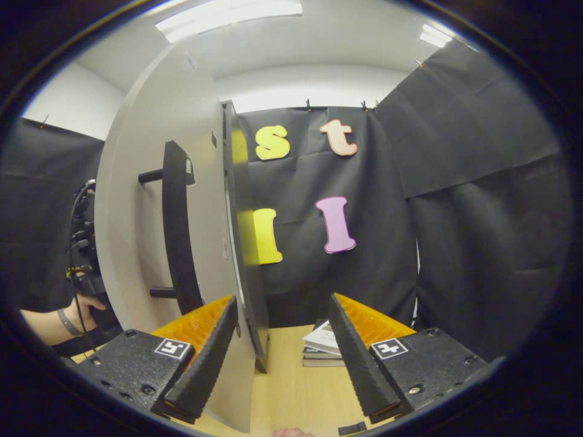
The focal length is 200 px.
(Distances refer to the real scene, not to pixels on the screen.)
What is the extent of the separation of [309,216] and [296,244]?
7.4 centimetres

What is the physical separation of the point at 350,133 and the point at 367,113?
120mm

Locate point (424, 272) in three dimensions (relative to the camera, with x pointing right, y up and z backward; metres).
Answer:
(0.330, -0.148, -0.377)

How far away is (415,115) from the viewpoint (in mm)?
333

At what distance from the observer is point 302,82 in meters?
0.65

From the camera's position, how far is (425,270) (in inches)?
14.76

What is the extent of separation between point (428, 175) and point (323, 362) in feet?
1.53

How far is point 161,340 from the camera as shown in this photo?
1.90 inches

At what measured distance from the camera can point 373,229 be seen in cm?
41.1

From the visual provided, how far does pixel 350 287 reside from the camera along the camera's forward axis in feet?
1.31

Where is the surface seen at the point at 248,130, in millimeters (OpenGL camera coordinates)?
(-111, 264, -454)

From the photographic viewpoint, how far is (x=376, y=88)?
671 mm

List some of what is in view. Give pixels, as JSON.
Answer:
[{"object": "door", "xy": [152, 200]}, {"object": "wooden table", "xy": [289, 388]}]

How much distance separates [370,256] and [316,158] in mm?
285

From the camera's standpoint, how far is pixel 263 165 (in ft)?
1.43
